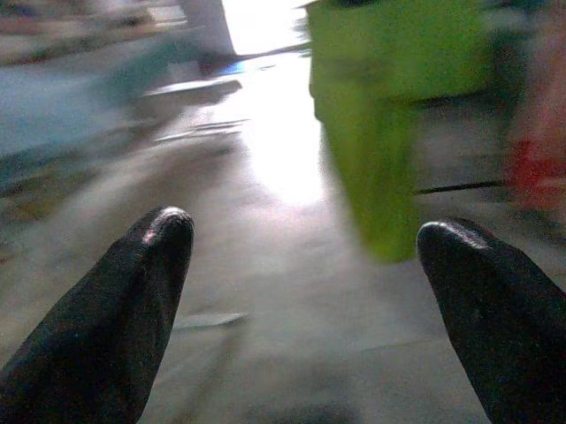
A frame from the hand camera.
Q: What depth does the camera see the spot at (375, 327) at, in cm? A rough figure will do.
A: I'd say 79 cm.
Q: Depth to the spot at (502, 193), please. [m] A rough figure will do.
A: Roughly 0.97 m.
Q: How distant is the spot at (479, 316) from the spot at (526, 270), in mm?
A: 13 mm or so.
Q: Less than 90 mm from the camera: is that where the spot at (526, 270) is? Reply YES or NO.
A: YES
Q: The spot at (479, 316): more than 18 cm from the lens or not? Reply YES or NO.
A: NO
